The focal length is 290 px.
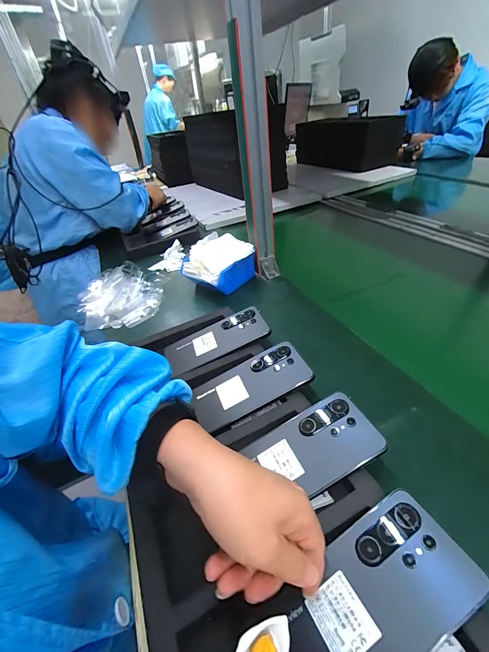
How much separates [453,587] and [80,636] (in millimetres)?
248

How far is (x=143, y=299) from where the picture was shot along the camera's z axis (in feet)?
2.124

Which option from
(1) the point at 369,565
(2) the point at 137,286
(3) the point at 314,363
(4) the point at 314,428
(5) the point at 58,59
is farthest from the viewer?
(5) the point at 58,59

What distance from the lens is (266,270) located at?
66.7 centimetres

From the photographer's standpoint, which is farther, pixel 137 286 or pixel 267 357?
pixel 137 286

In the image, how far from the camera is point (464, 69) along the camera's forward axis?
4.575 ft

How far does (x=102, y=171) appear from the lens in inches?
33.77

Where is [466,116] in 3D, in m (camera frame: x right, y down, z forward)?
(1.083, -1.022, 1.412)

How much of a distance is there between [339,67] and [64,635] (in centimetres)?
260.4

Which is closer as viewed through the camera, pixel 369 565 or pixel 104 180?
pixel 369 565

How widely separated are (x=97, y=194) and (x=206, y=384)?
0.760 metres

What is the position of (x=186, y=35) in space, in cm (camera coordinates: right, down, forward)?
(-38.0, -189.4, 189.0)

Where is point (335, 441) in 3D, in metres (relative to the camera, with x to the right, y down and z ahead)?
(0.093, 0.118, 0.296)

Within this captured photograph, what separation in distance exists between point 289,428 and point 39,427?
0.754 feet

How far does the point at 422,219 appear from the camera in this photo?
0.824 m

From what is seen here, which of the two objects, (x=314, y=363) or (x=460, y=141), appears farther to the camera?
(x=460, y=141)

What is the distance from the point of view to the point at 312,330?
1.601 ft

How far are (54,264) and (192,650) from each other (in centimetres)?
101.9

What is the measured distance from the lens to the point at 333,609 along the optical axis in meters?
0.212

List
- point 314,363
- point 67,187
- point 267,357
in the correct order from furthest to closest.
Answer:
point 67,187 → point 314,363 → point 267,357

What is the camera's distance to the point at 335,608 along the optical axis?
21.2 cm

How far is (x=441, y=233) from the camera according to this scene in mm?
755

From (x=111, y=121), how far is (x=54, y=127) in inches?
9.77
